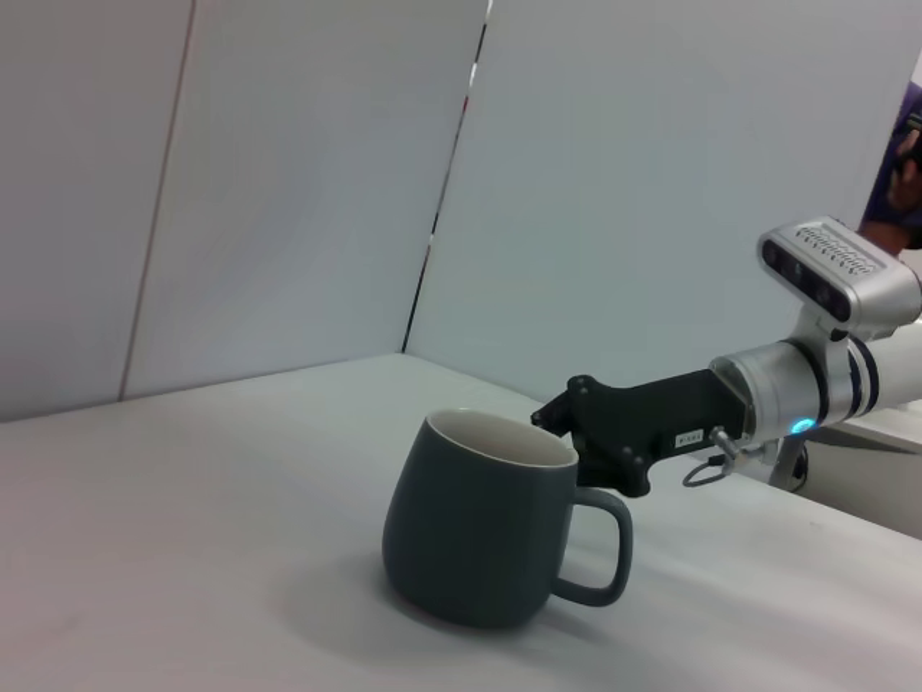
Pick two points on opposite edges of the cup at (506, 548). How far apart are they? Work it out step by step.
True size ≈ 10.8 cm
Opposite edges: (485, 627), (540, 429)
Size in pixels = √((540 − 485)² + (627 − 429)²) = 205 px
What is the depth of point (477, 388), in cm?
92.0
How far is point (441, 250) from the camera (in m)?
0.978
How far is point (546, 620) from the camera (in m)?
0.457
